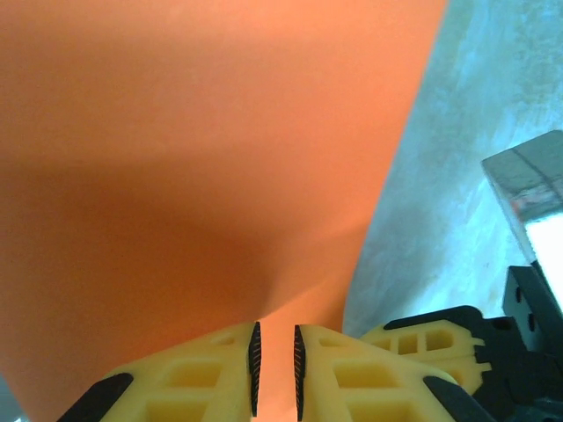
Need depth of point (66, 324) from the camera. (in centimetres) Answer: roughly 7.3 cm
Work out how far point (151, 251) is from the camera's viewpoint. (in centimetres) Answer: roughly 7.9 cm
Is the gap between the camera and point (145, 226) smaller than 5 cm? (yes/no) Answer: no
